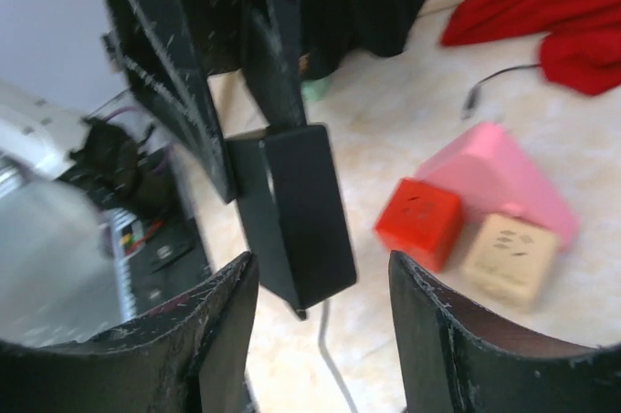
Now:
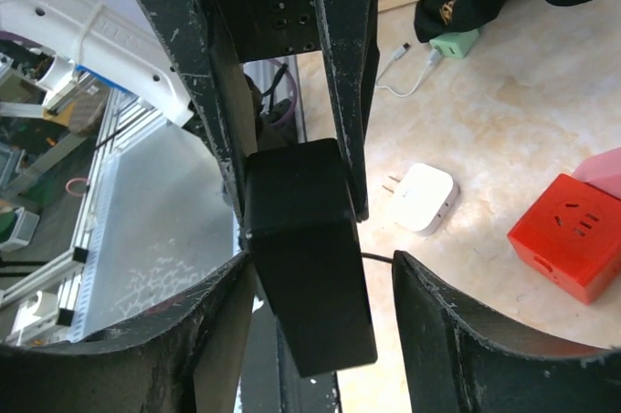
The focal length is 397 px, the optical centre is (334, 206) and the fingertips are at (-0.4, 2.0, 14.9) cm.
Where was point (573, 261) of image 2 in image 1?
[420, 238]
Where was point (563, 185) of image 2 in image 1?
[405, 185]
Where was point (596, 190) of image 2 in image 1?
[426, 185]
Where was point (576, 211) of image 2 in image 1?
[416, 202]
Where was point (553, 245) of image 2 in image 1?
[406, 229]
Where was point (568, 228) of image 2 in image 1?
[413, 215]
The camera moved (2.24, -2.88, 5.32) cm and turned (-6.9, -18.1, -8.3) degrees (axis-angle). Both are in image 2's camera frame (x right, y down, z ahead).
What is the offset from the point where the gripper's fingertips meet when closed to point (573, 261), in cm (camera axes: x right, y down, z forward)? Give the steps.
Same point in image 1: (420, 238)
Lens distortion: small
Without the rotation = (420, 238) rotated by (6.9, 18.1, 8.3) degrees = (562, 214)
Shift in y = 214 - 261 = -47 px
Pixels from centre = 214 - 206 = 8 px
Depth = (focal length * move down - pixels from centre * move ahead) / shift = (397 * (-2.88) - 8 * 5.32) / (-47) = (-1143.36 - 42.56) / (-47) = -1185.92 / (-47) = 25.2 cm
Right of the camera ~ 15.4 cm
Down from the camera ~ 3.5 cm
Offset = (right, down, depth) - fingertips = (15.4, 3.5, 25.2) - (-0.4, 2.0, 14.9) = (15.8, 1.5, 10.3) cm
Would closing now pinch that exact spot? no
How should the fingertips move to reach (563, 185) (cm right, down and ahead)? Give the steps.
Same point in image 1: (405, 185)
Lens distortion: small
Without the rotation = (405, 185) rotated by (6.9, 18.1, 8.3) degrees = (555, 153)
Shift in y = 153 - 185 = -32 px
Pixels from centre = 153 - 206 = -53 px
Depth = (focal length * move down - pixels from centre * move ahead) / shift = (397 * (-2.88) - (-53) * 5.32) / (-32) = (-1143.36 - (-281.96)) / (-32) = -861.4 / (-32) = 26.9 cm
Right of the camera ~ 15.8 cm
Down from the camera ~ -1.5 cm
Offset = (right, down, depth) - fingertips = (15.8, -1.5, 26.9) - (-0.4, 2.0, 14.9) = (16.2, -3.5, 12.0) cm
Would closing now pinch that exact spot? no
